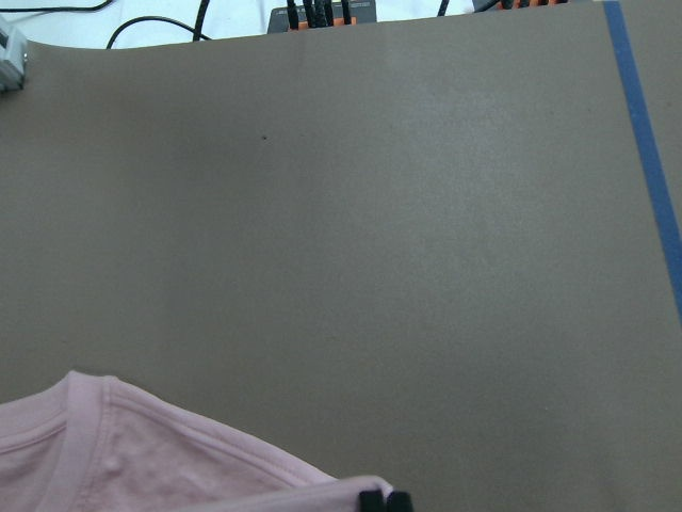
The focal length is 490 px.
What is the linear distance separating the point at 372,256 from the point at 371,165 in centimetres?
5.6

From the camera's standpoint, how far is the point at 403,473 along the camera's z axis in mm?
230

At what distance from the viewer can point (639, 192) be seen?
0.868 feet

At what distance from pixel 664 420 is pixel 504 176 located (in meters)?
0.142

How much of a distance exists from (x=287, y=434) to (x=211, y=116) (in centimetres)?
19.4

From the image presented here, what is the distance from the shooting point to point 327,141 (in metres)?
0.294

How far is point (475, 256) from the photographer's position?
26.2 centimetres

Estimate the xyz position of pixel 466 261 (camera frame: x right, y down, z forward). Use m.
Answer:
(0.066, 0.004, 0.261)

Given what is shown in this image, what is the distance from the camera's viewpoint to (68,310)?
271mm

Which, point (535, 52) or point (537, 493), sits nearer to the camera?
point (537, 493)

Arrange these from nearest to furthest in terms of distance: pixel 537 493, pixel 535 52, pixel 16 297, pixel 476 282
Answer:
1. pixel 537 493
2. pixel 476 282
3. pixel 16 297
4. pixel 535 52

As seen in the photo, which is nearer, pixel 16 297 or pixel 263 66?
pixel 16 297

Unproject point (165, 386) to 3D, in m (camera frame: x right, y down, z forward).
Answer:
(-0.091, 0.068, 0.253)

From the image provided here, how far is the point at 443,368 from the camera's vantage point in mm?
244

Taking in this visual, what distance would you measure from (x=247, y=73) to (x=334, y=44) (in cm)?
5.8

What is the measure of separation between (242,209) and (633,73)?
24.3cm

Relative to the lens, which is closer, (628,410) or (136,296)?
(628,410)

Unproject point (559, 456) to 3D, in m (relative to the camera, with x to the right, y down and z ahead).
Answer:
(0.100, 0.093, 0.226)

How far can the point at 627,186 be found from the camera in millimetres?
267

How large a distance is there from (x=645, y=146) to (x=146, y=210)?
285 mm

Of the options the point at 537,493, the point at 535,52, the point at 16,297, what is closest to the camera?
the point at 537,493

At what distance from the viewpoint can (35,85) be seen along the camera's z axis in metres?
0.325

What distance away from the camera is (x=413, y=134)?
29.0 cm
